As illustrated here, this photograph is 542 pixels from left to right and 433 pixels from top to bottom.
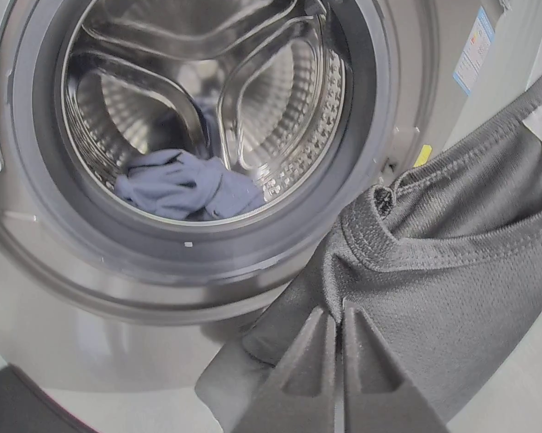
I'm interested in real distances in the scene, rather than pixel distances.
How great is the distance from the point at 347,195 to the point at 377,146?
63 mm

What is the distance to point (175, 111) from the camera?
403 millimetres

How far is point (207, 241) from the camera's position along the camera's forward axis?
29.3 cm

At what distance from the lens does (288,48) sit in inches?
15.88

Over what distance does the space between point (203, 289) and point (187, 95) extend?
310mm

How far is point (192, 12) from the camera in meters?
0.313

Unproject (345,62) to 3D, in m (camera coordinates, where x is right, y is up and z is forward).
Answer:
(0.076, 0.169, 0.219)

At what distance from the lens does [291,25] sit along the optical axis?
0.367 m

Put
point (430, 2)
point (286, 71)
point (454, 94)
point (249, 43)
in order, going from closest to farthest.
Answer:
point (430, 2) → point (454, 94) → point (249, 43) → point (286, 71)

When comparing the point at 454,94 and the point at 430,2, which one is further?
the point at 454,94

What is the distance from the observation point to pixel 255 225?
31.2 centimetres

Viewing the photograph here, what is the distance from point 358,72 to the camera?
20.4cm

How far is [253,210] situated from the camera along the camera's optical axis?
32.5cm

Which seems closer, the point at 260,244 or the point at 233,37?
the point at 260,244

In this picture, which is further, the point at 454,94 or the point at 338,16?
the point at 454,94

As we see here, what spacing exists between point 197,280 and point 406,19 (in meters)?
0.333

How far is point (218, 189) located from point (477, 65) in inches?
15.39

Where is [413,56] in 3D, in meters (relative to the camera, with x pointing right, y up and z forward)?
(0.139, 0.163, 0.179)

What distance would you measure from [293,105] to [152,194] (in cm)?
34.9

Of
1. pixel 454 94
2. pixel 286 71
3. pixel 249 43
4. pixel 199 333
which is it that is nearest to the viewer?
pixel 454 94

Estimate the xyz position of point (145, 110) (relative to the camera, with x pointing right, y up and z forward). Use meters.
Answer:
(-0.237, 0.180, 0.398)

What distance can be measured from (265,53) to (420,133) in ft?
1.049

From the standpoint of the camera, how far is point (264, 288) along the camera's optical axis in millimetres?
314
